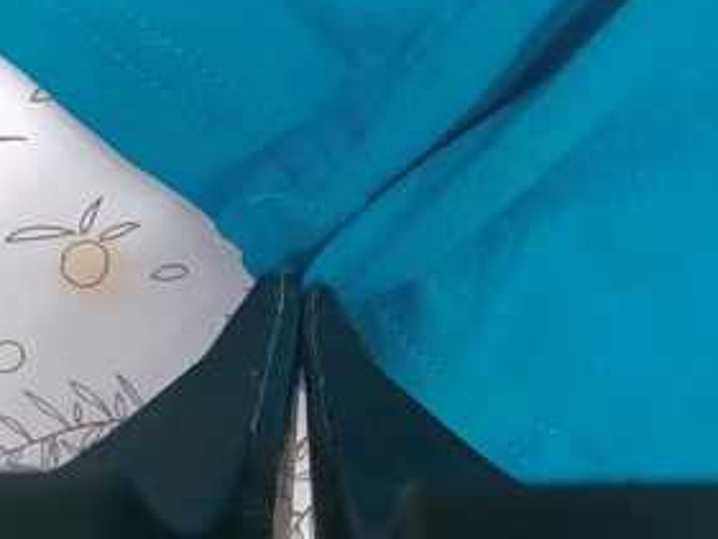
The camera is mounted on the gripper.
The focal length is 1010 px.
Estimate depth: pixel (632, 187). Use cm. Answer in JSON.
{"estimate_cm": 16.0}

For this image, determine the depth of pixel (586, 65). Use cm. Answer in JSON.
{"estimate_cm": 15.0}

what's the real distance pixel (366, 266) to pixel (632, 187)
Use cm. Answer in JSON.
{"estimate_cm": 4.4}

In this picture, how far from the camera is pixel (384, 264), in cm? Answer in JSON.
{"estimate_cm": 15.6}

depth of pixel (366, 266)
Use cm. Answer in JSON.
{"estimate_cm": 15.6}

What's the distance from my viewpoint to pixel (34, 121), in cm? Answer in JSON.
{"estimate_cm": 16.1}

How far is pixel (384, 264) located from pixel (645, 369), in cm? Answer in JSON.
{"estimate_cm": 5.0}

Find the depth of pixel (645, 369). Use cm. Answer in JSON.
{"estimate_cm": 17.2}

